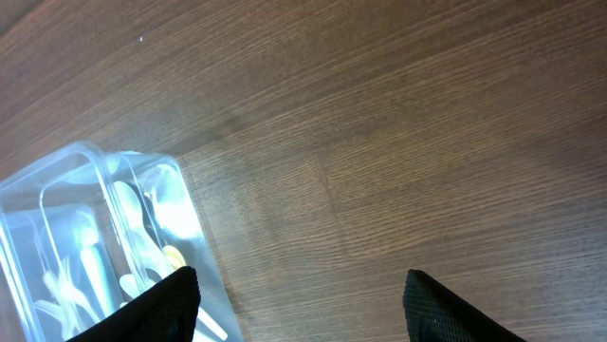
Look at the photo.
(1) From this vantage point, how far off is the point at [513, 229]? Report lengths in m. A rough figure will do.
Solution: Depth: 0.23m.
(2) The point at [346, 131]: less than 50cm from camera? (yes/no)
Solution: Yes.
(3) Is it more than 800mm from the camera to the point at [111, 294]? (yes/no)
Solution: No.
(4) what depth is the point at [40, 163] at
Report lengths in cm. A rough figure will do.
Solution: Depth: 24cm.
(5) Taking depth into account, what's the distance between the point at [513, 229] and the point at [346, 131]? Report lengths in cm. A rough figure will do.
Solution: Approximately 15cm.
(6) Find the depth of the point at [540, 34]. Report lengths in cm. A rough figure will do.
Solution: The depth is 22cm.
